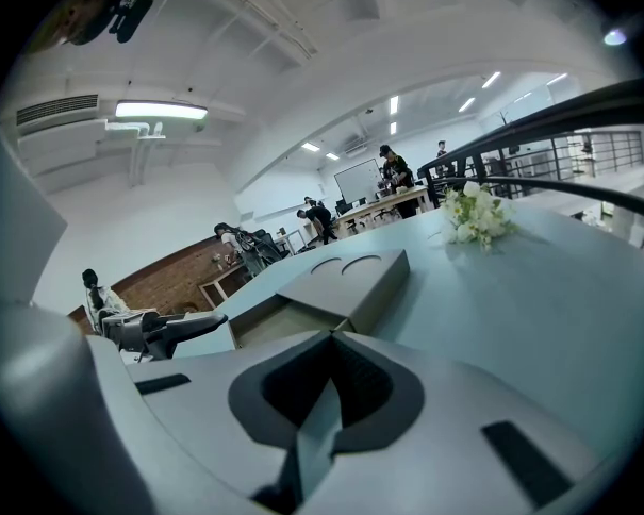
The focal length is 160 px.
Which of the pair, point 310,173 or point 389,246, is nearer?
point 389,246

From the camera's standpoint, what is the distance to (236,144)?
105.68 inches

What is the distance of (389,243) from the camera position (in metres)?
0.472

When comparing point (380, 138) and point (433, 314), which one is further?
point (380, 138)

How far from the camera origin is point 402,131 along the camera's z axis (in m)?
4.305

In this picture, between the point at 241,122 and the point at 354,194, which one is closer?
the point at 241,122

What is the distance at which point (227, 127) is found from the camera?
240.3cm

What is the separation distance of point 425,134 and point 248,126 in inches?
213.75

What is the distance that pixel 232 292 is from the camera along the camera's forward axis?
2904 mm

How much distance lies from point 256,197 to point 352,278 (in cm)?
422.5

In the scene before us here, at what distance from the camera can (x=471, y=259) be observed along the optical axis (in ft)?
0.722

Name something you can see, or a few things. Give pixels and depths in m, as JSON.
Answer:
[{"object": "box", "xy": [354, 279], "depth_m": 0.257}]

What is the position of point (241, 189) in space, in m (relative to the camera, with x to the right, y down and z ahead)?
(-1.770, -1.457, 3.161)

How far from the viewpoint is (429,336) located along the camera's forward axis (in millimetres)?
151

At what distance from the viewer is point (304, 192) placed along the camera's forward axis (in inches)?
220.34

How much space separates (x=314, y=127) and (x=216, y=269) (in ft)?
9.867

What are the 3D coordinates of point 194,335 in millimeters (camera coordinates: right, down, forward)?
(-156, 95, 158)

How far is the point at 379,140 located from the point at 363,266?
21.227 feet
